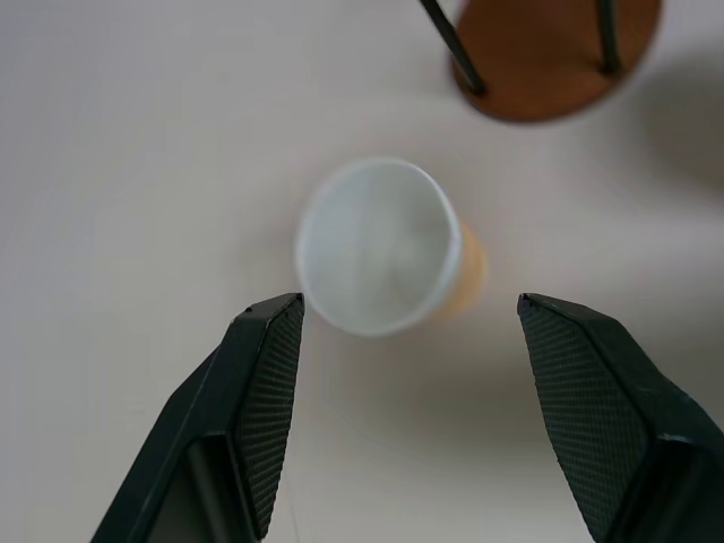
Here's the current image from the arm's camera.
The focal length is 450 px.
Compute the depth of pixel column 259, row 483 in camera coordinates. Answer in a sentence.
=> It's 6.9 centimetres away.
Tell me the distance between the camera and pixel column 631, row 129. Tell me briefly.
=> Depth: 20.7 centimetres.
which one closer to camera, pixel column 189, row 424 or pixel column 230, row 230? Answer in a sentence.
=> Pixel column 189, row 424 is closest.
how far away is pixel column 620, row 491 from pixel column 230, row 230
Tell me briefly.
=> Somewhere around 30.1 centimetres.
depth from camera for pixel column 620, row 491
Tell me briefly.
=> 6.4 centimetres from the camera.
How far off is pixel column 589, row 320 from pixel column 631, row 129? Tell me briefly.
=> Around 17.3 centimetres, point to point.
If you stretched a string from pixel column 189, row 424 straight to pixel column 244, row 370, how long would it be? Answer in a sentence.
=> That's roughly 1.1 centimetres.
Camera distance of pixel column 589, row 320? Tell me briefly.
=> Roughly 7.8 centimetres.
